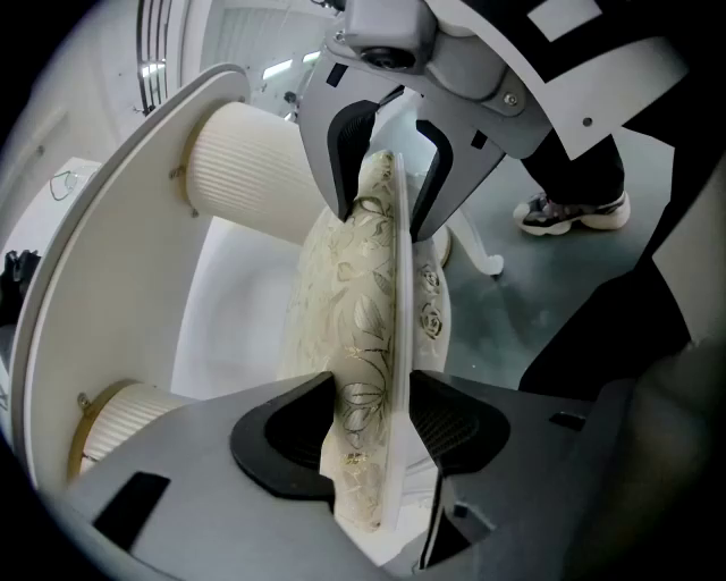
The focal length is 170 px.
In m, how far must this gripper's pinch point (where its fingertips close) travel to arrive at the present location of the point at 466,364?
0.416

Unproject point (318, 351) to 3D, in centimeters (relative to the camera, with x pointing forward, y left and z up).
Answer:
(10.6, 3.2, -4.1)

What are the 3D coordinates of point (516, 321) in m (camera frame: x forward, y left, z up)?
(0.333, -0.359, -0.080)

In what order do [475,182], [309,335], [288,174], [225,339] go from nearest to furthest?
[475,182] → [309,335] → [288,174] → [225,339]

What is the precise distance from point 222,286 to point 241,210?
0.402 metres

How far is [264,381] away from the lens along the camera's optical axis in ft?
1.805

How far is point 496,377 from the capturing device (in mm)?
333

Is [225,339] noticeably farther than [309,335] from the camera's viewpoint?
Yes

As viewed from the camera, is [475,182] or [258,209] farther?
[258,209]

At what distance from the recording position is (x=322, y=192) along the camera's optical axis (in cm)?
11.3

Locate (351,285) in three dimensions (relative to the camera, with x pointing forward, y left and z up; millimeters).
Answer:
(104, 10, 2)

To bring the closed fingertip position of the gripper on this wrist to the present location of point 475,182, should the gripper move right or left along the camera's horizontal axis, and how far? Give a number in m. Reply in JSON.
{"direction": "right", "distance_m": 0.053}

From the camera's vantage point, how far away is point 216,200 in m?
0.261

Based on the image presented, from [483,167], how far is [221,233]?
0.834 metres

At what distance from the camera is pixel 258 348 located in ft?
1.862

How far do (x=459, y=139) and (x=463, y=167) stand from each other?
0.054ft

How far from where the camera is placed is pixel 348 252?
112 millimetres

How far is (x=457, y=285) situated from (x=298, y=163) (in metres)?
0.512

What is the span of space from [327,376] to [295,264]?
2.356 feet

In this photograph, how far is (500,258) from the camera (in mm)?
392

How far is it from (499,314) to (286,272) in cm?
76.5

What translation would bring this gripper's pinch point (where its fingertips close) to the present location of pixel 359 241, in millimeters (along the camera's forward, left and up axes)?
(0, 13, 85)

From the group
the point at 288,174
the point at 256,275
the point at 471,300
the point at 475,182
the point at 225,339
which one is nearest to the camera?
the point at 475,182

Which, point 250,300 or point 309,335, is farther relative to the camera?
point 250,300

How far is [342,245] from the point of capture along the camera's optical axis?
11.7 centimetres

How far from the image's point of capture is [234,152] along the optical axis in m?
0.216

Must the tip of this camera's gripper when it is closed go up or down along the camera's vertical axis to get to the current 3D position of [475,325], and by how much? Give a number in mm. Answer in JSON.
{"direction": "down", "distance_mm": 45}
